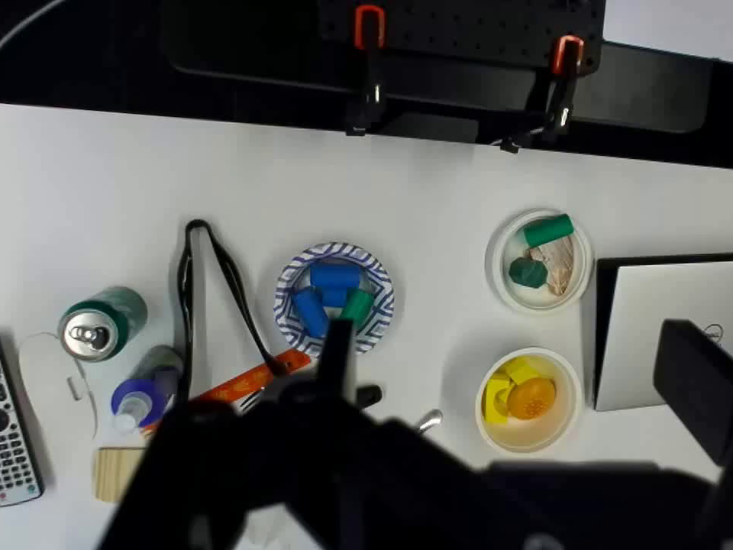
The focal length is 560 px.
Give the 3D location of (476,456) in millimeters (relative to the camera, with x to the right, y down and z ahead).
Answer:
(161, 265, 807)

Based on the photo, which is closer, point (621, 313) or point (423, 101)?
point (423, 101)

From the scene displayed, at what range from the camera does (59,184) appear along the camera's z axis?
26.22 inches

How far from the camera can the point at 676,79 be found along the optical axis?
2.382 feet

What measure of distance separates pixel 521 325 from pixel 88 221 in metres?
0.576

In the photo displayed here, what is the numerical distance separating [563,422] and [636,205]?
33.3 centimetres

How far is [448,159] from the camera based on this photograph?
74.1 centimetres

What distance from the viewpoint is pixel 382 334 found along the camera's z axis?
72.5 centimetres

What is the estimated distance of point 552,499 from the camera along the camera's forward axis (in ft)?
0.286

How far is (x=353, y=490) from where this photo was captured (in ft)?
0.309

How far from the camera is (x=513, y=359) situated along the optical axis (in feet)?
2.574

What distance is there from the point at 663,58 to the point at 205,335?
69.6 cm

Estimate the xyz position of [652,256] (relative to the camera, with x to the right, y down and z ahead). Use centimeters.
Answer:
(42.6, -2.8, 81.2)

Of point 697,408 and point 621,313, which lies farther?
point 621,313

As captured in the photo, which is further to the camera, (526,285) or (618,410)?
(618,410)

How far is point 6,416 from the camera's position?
0.665 meters

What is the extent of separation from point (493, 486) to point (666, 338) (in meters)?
0.097
